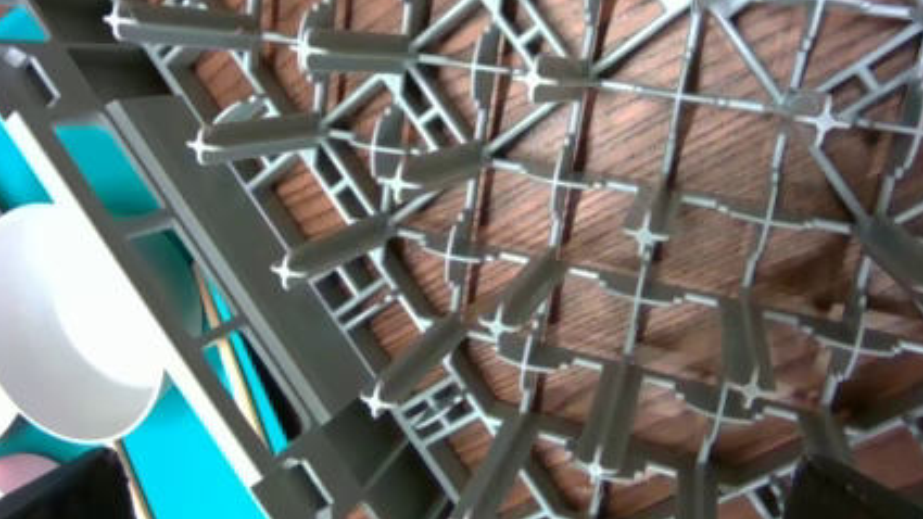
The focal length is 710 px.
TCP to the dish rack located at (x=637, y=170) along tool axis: 19.2 cm
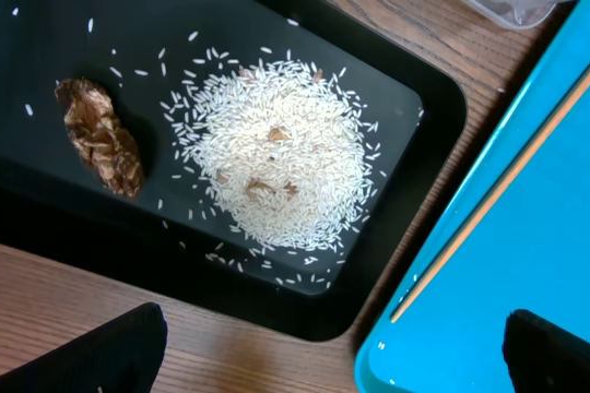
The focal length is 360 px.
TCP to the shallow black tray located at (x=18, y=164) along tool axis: 12.6 cm
